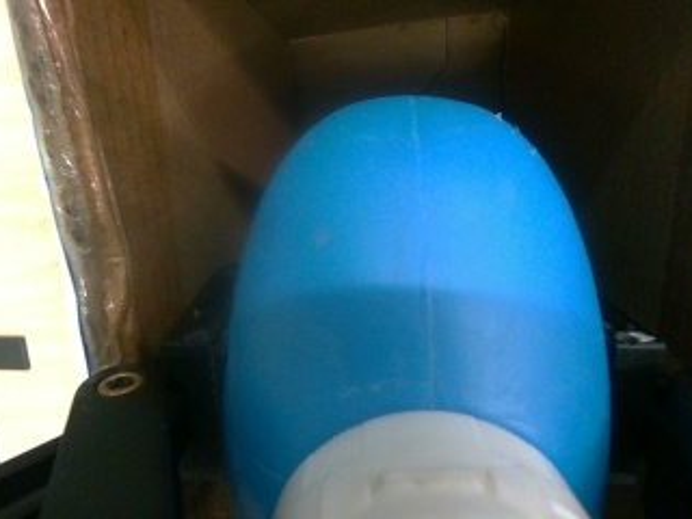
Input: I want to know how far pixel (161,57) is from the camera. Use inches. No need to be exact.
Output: Approximately 3 inches.
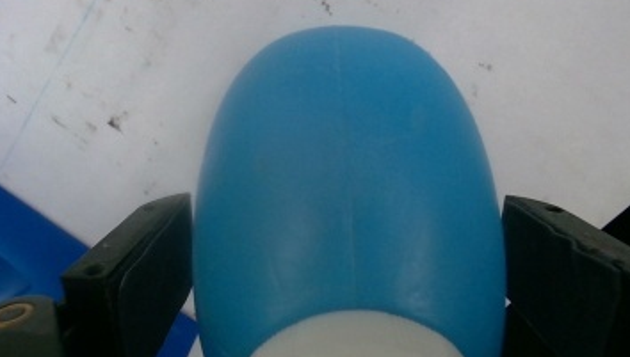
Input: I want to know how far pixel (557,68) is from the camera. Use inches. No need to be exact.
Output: Approximately 8 inches.
